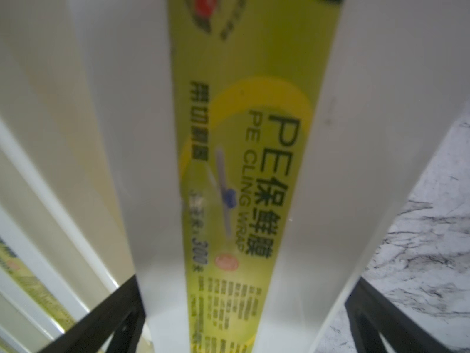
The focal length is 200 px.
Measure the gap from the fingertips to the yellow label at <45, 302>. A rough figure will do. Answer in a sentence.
Distance is 0.15 m.
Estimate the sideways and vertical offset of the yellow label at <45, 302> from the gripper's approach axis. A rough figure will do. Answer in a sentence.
It's 0.14 m left and 0.05 m down in the gripper's frame.
